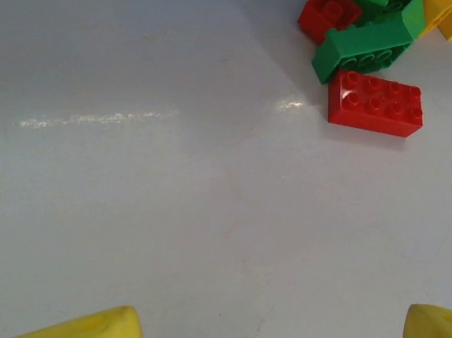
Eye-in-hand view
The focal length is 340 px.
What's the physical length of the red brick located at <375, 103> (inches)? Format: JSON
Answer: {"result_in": 2.6}
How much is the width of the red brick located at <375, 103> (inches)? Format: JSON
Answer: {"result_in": 1.4}
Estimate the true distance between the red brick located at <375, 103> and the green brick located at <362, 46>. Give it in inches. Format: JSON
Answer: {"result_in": 1.5}
